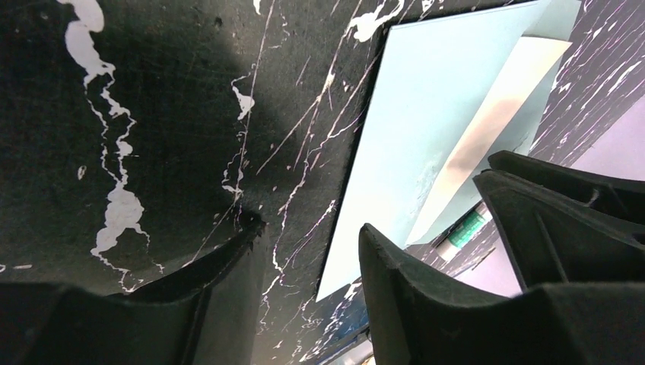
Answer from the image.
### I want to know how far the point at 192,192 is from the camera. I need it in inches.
4.4in

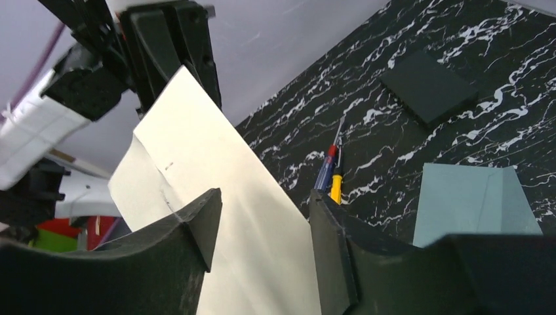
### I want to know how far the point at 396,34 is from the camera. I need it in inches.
26.3in

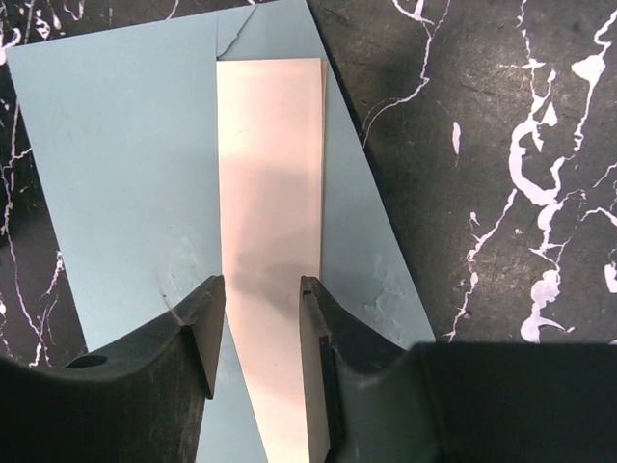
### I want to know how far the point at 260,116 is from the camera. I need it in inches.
5.9in

